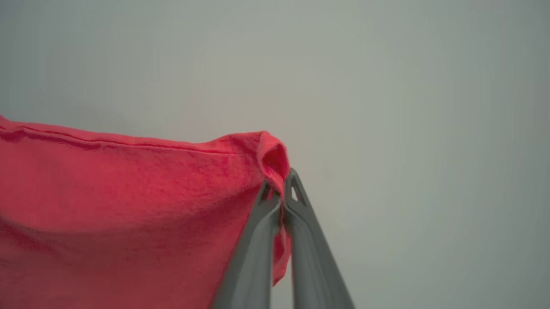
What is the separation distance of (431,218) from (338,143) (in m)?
0.172

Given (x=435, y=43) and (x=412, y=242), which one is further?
(x=412, y=242)

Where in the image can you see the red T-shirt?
(129, 206)

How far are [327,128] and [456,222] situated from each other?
0.744 feet

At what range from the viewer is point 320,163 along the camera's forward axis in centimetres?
33.1

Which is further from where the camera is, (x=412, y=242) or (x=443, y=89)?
(x=412, y=242)

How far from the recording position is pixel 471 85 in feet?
0.921

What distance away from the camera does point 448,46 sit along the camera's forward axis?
0.928ft

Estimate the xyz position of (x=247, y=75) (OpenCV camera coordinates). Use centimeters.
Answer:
(-4.1, -12.6, 33.7)

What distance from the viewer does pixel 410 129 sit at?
0.292 metres

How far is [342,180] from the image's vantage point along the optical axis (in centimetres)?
32.7

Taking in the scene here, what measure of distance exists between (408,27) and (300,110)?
19.0cm

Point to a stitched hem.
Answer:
[107,139]

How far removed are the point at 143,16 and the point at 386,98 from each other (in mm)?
404

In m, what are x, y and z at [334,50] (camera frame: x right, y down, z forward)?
(0.090, -0.153, 0.309)

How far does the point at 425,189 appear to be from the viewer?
0.295 metres

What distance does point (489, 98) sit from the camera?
28.1 centimetres

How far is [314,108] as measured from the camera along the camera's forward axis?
1.053 ft
